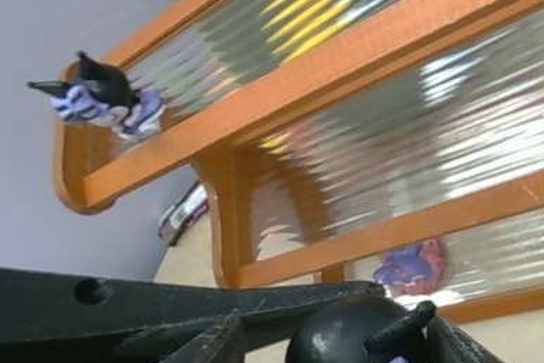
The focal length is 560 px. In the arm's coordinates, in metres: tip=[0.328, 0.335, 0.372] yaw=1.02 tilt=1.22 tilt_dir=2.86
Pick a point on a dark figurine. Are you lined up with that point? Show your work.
Dark figurine: pixel (359, 355)
Spot straight below the gripper: (332, 324)
Offset right in the image ≈ 0.017 m
Offset up in the image ≈ -0.010 m
Image right, in the arm's axes = (cos(yaw), sin(yaw)) = (cos(1.02), sin(1.02)) = (0.523, 0.852)
Image up, in the arm's axes = (-sin(yaw), cos(yaw)) = (-0.852, 0.523)
Move = offset right * image right + offset up * image up = 0.017 * (0.523, 0.852) + (-0.010) * (-0.852, 0.523) = (0.017, 0.009) m
Target = tip + move = (0.328, 0.335) + (0.017, 0.009) = (0.345, 0.344) m
Length of the move = sqrt(0.017^2 + 0.009^2) = 0.019 m
Lined up (within 0.02 m)? 0.019 < 0.02, so yes
